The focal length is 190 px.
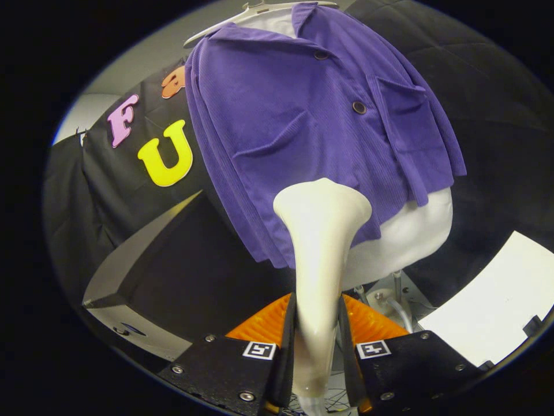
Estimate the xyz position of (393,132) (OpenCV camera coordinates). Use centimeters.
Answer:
(15.7, -12.8, 21.0)

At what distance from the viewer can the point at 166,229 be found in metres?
0.218

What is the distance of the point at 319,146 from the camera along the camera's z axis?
248mm

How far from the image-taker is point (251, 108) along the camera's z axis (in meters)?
0.234

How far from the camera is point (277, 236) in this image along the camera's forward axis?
29.2 cm

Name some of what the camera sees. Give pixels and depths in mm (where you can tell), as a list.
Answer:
- white mannequin torso [408,237]: 259 mm
- cream garment steamer [322,243]: 137 mm
- purple corduroy jacket [310,121]: 236 mm
- white hanger [252,12]

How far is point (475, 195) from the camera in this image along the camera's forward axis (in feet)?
1.363

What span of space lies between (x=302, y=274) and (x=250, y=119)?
0.234 m

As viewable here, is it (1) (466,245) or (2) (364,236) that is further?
(1) (466,245)

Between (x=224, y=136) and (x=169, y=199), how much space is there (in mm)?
763

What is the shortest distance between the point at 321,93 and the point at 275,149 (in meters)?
0.117

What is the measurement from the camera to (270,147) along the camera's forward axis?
0.247 metres

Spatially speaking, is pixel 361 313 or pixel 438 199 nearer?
pixel 361 313

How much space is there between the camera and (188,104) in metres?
0.260

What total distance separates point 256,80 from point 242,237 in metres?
0.312

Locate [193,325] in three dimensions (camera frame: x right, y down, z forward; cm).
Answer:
(-10.7, 14.9, 16.3)

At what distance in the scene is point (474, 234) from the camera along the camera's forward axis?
17.95 inches
